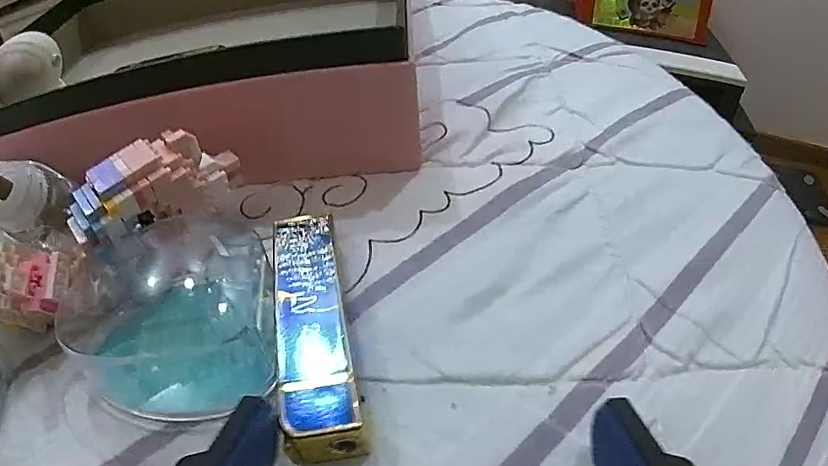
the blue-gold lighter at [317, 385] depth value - 0.12 metres.
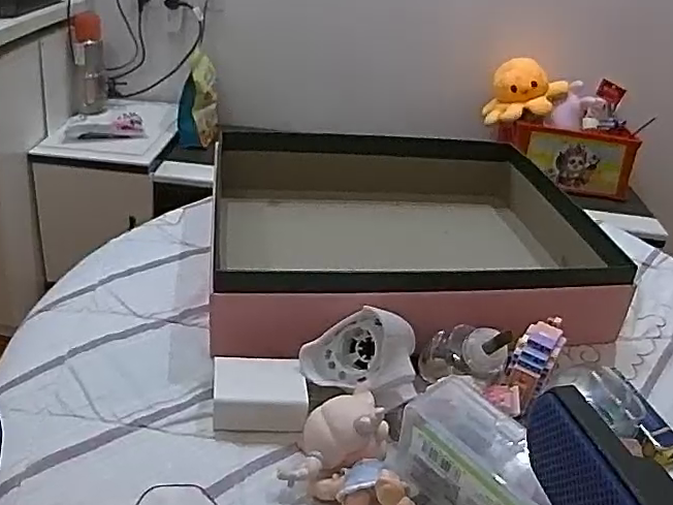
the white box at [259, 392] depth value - 0.32 metres.
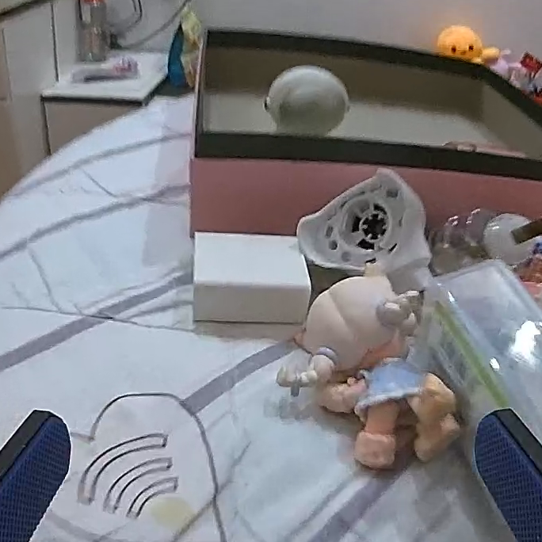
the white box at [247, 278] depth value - 0.20 metres.
